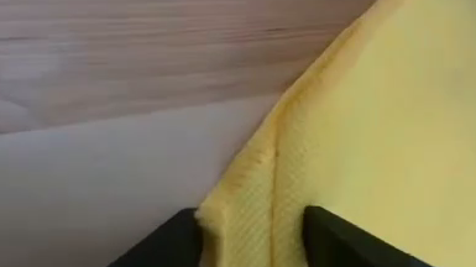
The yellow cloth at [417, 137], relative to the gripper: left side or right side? right
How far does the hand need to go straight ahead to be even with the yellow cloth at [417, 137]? I'd say 4.1 cm.
